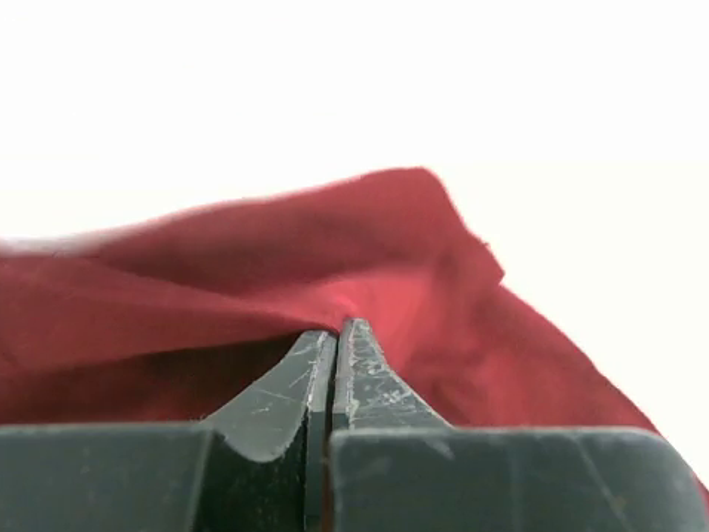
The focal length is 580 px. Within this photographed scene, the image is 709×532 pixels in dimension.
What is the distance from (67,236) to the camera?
0.21m

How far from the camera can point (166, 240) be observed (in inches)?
8.47

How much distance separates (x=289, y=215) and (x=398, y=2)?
11.7cm

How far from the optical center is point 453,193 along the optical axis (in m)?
0.30

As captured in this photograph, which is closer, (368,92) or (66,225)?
(66,225)

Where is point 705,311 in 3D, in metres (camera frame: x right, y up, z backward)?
(0.271, -0.036, -0.441)

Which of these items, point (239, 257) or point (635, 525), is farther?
point (239, 257)

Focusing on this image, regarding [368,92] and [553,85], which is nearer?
[368,92]

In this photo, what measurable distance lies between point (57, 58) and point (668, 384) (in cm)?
43.6

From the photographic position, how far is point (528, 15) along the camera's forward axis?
309mm

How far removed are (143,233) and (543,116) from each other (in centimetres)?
22.6

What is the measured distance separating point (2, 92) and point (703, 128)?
42.9 cm

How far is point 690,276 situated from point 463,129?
244mm

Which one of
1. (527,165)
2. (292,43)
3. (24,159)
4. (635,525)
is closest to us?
(635,525)

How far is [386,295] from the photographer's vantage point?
0.25 meters

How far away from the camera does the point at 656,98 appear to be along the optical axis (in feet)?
1.24

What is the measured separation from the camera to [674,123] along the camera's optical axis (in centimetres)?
39.0

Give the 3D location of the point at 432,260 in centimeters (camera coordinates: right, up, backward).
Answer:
(3.6, 0.3, -26.6)

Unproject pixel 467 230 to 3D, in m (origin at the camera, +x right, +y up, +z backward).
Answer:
(0.055, 0.017, -0.279)

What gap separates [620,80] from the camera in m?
0.36

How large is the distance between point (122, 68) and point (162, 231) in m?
0.06

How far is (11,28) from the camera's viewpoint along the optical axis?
19.2 cm

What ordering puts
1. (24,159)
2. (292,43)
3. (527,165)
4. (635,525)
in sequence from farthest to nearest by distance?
(527,165) > (292,43) > (24,159) > (635,525)
